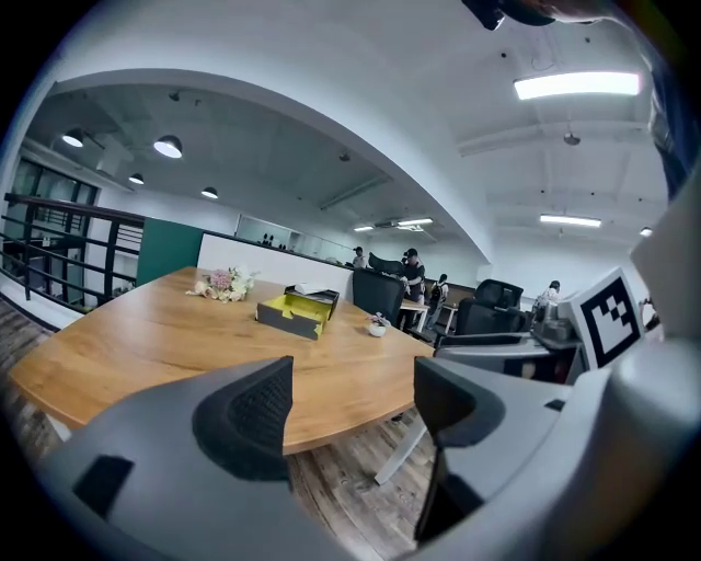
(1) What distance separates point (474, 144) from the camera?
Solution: I'd estimate 1851 millimeters.
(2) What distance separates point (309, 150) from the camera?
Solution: I'd estimate 2896 millimeters.
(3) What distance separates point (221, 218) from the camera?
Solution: I'd estimate 3991 millimeters.
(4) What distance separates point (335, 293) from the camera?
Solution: I'd estimate 825 millimeters.
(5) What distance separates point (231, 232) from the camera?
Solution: I'd estimate 4244 millimeters.
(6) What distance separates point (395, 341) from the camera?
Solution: I'd estimate 583 millimeters.
